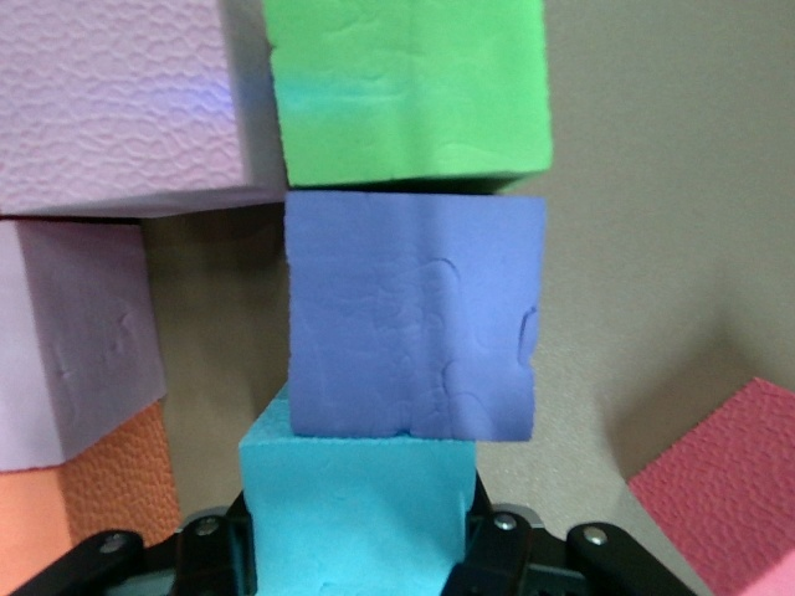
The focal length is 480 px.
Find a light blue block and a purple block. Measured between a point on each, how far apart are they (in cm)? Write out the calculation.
Light blue block: at (360, 509), depth: about 11.8 cm
Purple block: at (417, 322), depth: about 11.0 cm
Offset across the image: about 4.9 cm
Depth offset = 11.8 - 11.0 = 0.8 cm
Straight-line distance = sqrt(offset across the image^2 + depth offset^2) = sqrt(4.9^2 + 0.8^2) = 5.0 cm
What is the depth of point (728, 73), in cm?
15.6
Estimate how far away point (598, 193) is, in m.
0.163
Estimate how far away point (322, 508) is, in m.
0.118
